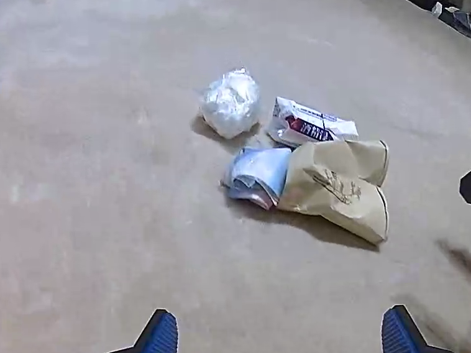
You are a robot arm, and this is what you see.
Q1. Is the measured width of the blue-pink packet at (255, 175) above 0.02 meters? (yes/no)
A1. Yes

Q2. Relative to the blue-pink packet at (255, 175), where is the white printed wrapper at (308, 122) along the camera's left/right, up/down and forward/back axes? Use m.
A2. right by 0.039; up by 0.050; forward by 0.054

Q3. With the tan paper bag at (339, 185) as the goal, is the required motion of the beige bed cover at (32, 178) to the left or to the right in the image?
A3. right

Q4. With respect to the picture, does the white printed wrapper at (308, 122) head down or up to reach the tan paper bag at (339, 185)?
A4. down

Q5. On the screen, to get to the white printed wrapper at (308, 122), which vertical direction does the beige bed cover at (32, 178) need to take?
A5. up

